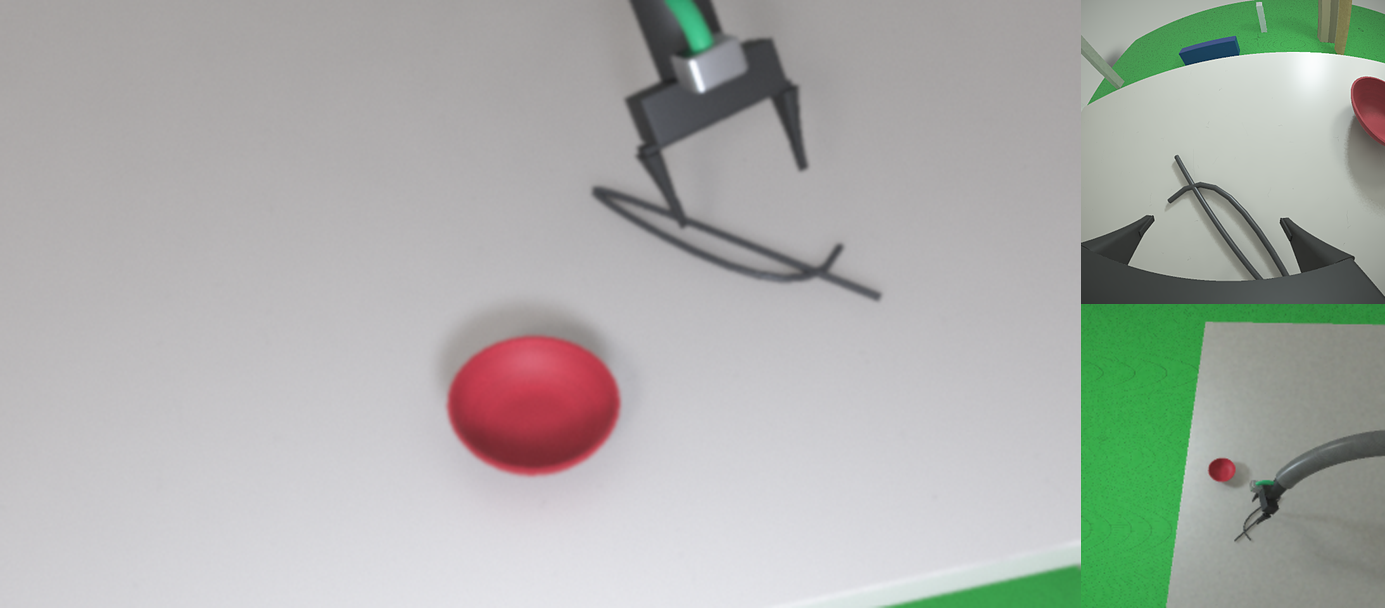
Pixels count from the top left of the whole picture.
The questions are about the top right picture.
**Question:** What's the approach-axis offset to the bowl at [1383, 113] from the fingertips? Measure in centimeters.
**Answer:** Only counting the approach direction, the bowl at [1383, 113] is forward of the fingertip plane by 5.4 cm.

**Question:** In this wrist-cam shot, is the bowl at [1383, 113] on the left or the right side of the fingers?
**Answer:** In this image, the bowl at [1383, 113] sits on the gripper's right.

